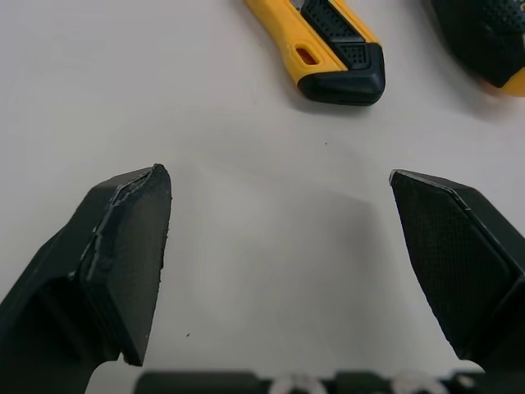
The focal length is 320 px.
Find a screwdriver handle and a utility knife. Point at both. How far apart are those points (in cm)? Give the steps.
Screwdriver handle: at (477, 32), depth: about 12.9 cm
Utility knife: at (333, 51), depth: about 12.1 cm
Gap across the image: about 6.2 cm
Depth gap = 12.9 - 12.1 = 0.8 cm
Distance = sqrt(gap across the image^2 + depth gap^2) = sqrt(6.2^2 + 0.8^2) = 6.3 cm
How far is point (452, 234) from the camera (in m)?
0.068
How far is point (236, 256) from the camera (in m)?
0.098
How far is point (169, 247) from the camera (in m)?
0.095
